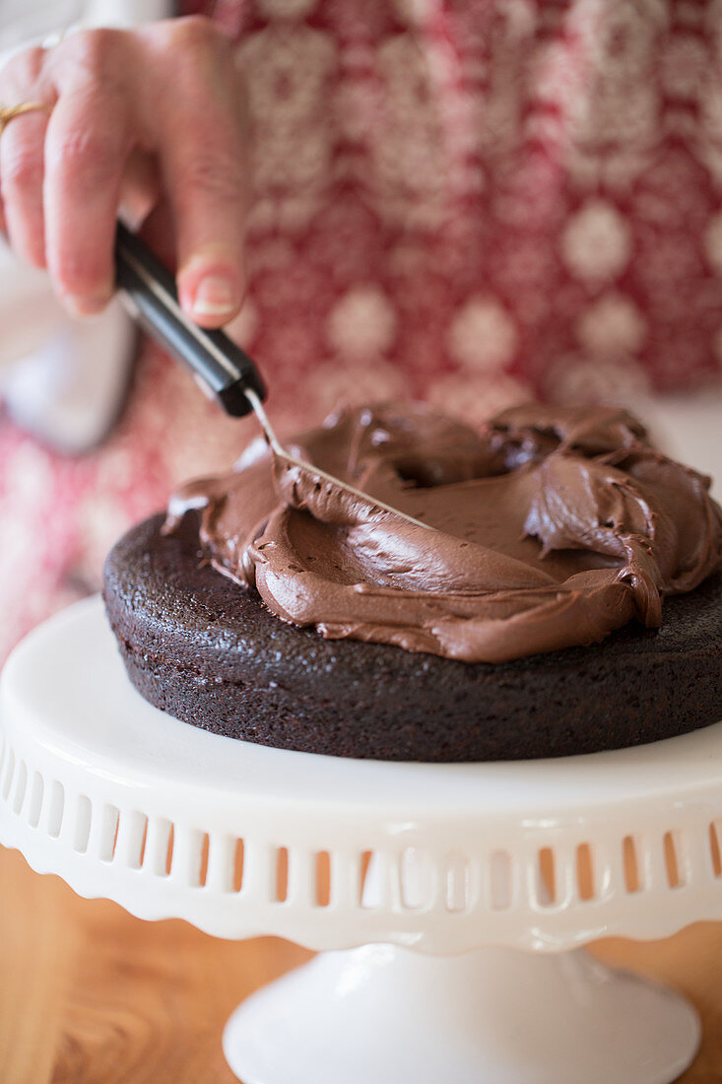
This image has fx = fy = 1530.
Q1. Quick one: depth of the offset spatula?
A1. Around 19.6 inches

